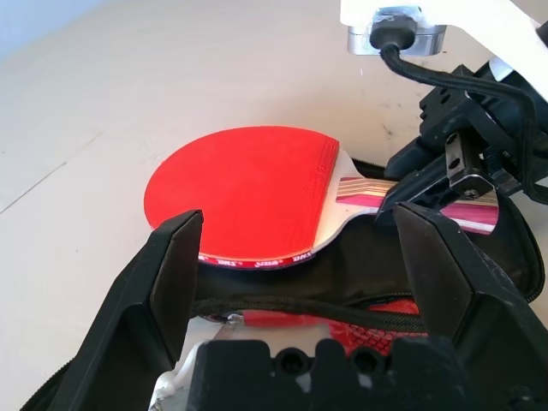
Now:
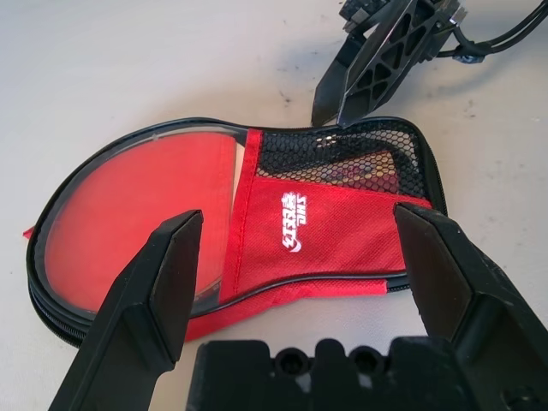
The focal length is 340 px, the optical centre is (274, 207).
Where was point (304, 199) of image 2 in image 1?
hidden
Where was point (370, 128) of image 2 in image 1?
hidden
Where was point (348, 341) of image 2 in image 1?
hidden
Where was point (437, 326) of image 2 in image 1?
on the gripper
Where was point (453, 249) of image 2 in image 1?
on the gripper
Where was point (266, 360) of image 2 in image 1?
on the gripper
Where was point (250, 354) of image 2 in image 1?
on the gripper
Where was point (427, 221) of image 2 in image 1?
on the gripper
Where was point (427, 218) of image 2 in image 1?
on the gripper
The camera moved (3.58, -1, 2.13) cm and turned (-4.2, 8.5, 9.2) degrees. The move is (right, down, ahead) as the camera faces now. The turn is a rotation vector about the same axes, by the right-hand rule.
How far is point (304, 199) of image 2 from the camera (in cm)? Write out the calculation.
Match in image 1: hidden, so can't triangulate
Depth ~ 21.5 cm
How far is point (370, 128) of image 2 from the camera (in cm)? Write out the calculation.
Match in image 1: hidden, so can't triangulate
Depth ~ 24.2 cm
